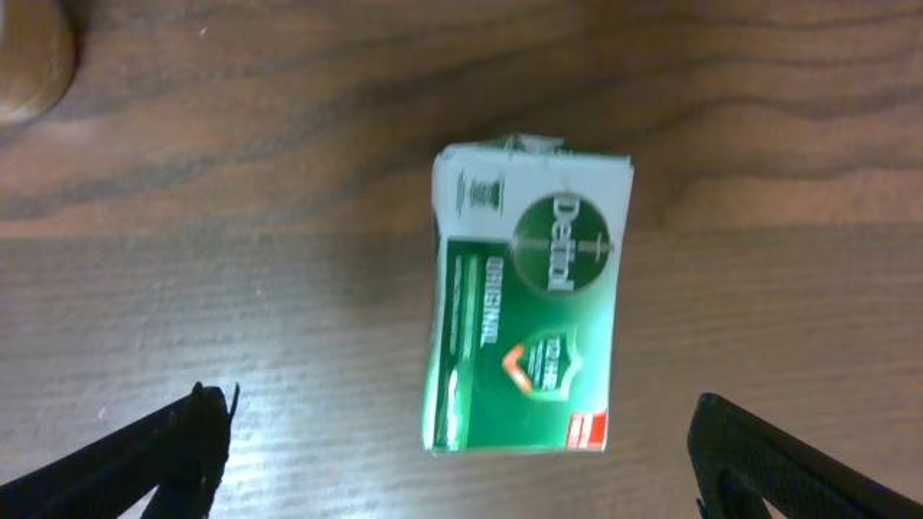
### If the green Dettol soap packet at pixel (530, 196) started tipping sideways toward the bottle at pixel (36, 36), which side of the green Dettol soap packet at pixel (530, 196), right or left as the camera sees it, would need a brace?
Left.

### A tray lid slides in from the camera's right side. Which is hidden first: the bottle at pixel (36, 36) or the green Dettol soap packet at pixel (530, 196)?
The green Dettol soap packet.

